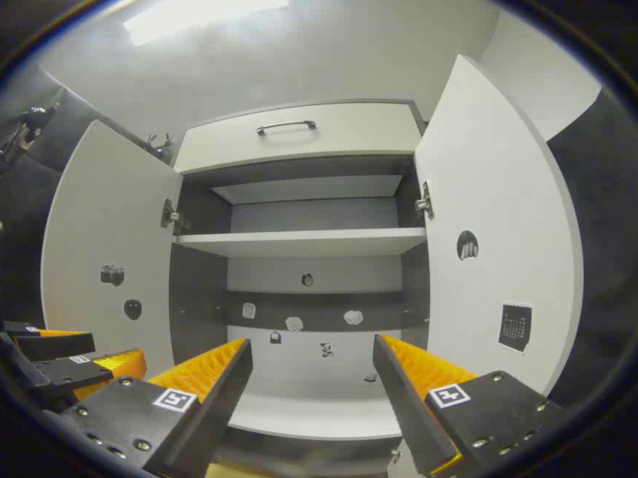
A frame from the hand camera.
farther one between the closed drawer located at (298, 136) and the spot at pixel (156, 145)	spot at pixel (156, 145)
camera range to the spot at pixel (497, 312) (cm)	15.1
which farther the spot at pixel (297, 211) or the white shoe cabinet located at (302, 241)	spot at pixel (297, 211)
